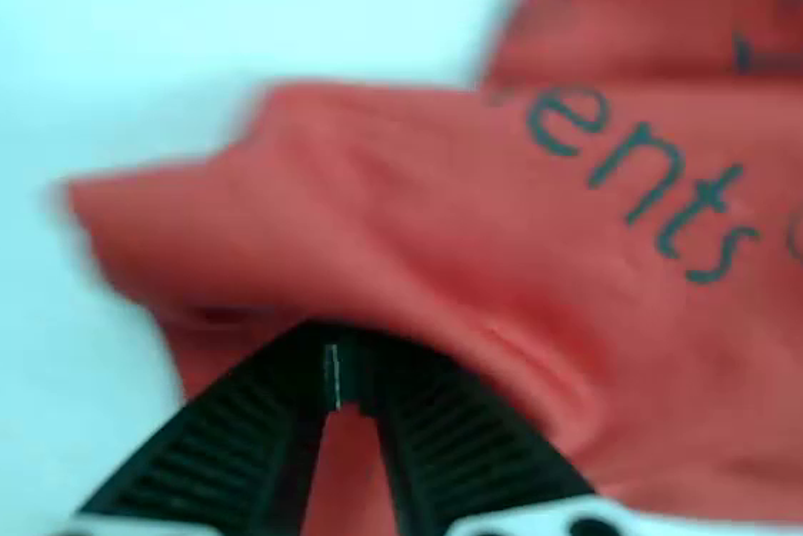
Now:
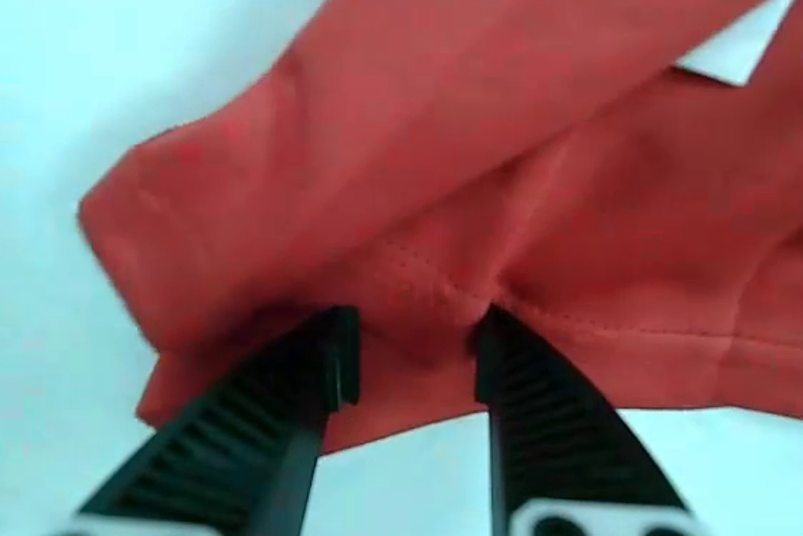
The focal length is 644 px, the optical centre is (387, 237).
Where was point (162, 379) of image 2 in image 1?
hidden
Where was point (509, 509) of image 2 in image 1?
on the gripper
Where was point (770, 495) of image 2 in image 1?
out of view
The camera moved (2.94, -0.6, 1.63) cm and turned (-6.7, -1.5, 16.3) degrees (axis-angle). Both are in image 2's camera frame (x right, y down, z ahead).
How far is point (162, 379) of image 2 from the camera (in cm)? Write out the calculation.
Match in image 1: hidden, so can't triangulate
Estimated depth ≈ 14.4 cm
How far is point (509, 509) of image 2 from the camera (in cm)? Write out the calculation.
Match in image 1: it moves with the camera, so can't triangulate
Estimated depth ≈ 8.2 cm
